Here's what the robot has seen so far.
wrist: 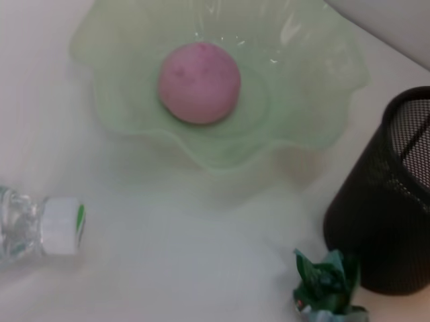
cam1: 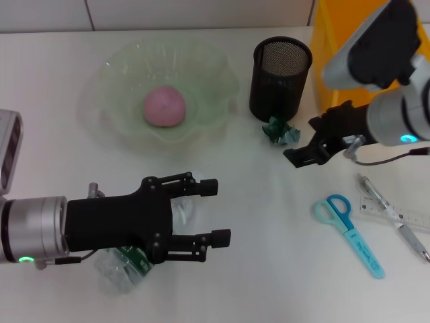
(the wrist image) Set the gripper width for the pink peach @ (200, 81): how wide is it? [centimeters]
roughly 6.5 centimetres
